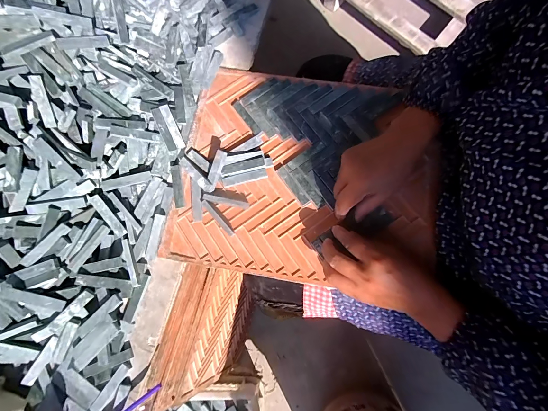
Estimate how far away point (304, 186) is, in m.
0.385
